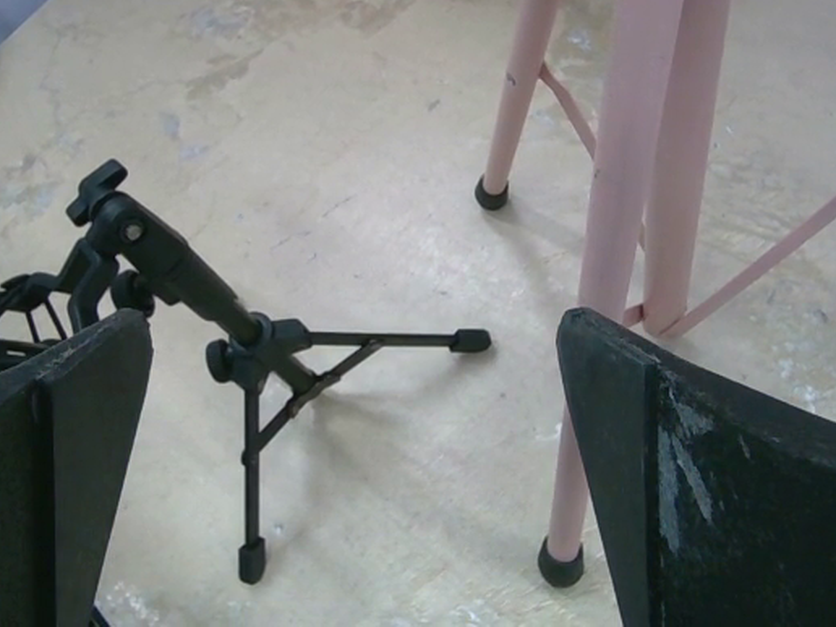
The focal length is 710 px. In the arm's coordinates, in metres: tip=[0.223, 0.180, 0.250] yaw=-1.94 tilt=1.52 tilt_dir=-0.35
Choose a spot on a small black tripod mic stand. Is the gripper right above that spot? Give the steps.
Small black tripod mic stand: at (196, 287)
Spot straight below the gripper: (519, 554)
Error right in the image ≈ -0.098 m
Error up in the image ≈ 0.078 m
Image right, in the arm's axes = (cos(yaw), sin(yaw)) = (cos(-1.94), sin(-1.94)) = (-0.361, -0.933)
Image up, in the arm's axes = (-sin(yaw), cos(yaw)) = (0.933, -0.361)
Move = error right × image right + error up × image up = -0.098 × (-0.361, -0.933) + 0.078 × (0.933, -0.361) = (0.108, 0.063) m
New position = tip + move = (0.223, 0.180) + (0.108, 0.063) = (0.331, 0.243) m
Length of the move = √(0.108² + 0.063²) = 0.125 m
Lined up (within 0.02 m)? 0.125 ≥ 0.02, so no
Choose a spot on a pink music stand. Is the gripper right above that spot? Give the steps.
Pink music stand: at (650, 93)
Spot straight below the gripper: (519, 554)
Error right in the image ≈ 0.070 m
Error up in the image ≈ 0.042 m
Image right, in the arm's axes = (cos(yaw), sin(yaw)) = (cos(-1.94), sin(-1.94)) = (-0.361, -0.933)
Image up, in the arm's axes = (-sin(yaw), cos(yaw)) = (0.933, -0.361)
Move = error right × image right + error up × image up = 0.070 × (-0.361, -0.933) + 0.042 × (0.933, -0.361) = (0.014, -0.080) m
New position = tip + move = (0.223, 0.180) + (0.014, -0.080) = (0.237, 0.100) m
Length of the move = √(0.014² + (-0.080)²) = 0.081 m
Lined up (within 0.02 m)? 0.081 ≥ 0.02, so no
